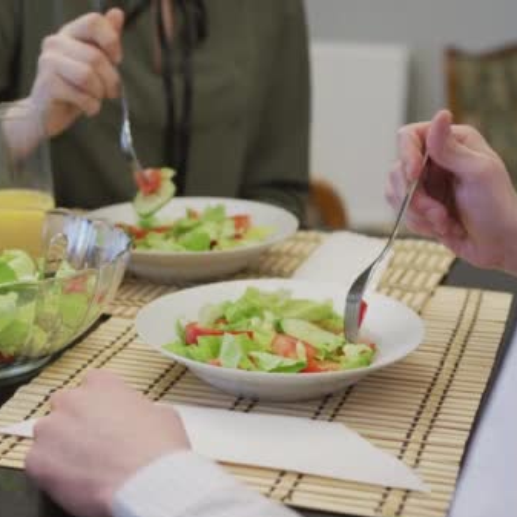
greater camera distance (the white paper napkin @ column 283, row 447, the woven placemat @ column 293, row 250):
The woven placemat.
depth to the glass salad bowl:
1.29 m.
the white paper napkin @ column 283, row 447 tip-to-tip length:
0.29 m.
